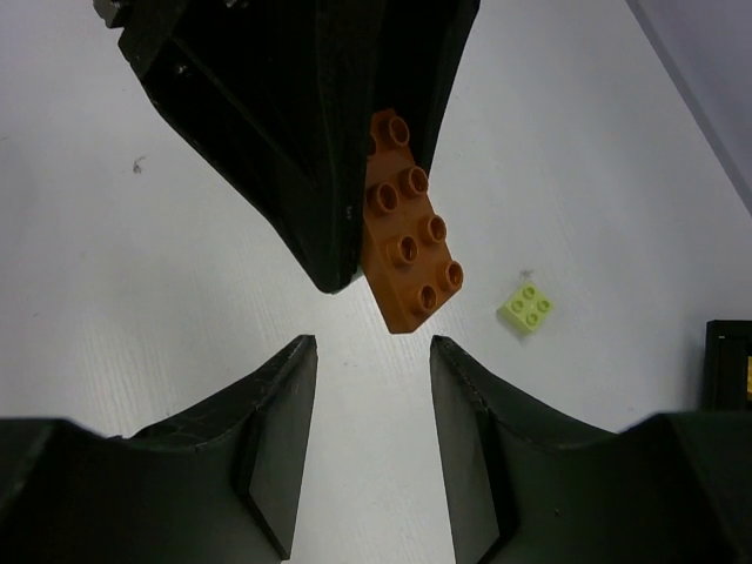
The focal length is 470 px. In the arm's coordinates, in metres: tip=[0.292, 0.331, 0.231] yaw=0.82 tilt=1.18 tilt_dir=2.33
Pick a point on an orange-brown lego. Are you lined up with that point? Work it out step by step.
Orange-brown lego: pixel (411, 270)
Going straight down, the gripper lands at: (334, 398)
Error right in the image ≈ 0.010 m
Error up in the image ≈ 0.019 m
Image right, in the arm's axes = (cos(yaw), sin(yaw)) = (cos(0.82), sin(0.82)) = (0.682, 0.731)
Image up, in the arm's axes = (-sin(yaw), cos(yaw)) = (-0.731, 0.682)
Move = error right * image right + error up * image up = 0.010 * (0.682, 0.731) + 0.019 * (-0.731, 0.682) = (-0.007, 0.020) m
Target = tip + move = (0.292, 0.331) + (-0.007, 0.020) = (0.285, 0.351) m
Distance to move = sqrt((-0.007)^2 + 0.020^2) = 0.021 m
Lined up (within 0.02 m)? 0.021 >= 0.02, so no
